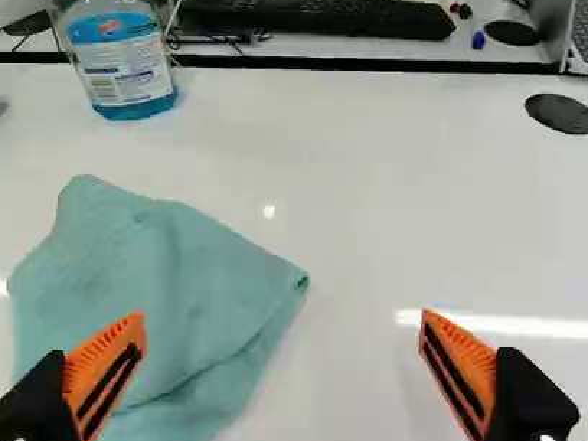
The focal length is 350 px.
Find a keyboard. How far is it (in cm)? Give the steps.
Location: (215, 9)
Opposite edges: (182, 7), (454, 26)
Size in pixels = sqrt((454 - 182)**2 + (26 - 7)**2) = 273 px
Real size ~ 43.1 cm
Depth = focal length * real size / size in pixels = 350 * 43.1 / 273 = 55.3 cm
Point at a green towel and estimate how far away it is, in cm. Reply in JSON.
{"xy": [218, 300], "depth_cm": 26.5}
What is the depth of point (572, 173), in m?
0.383
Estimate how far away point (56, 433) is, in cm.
11.1
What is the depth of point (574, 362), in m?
0.257
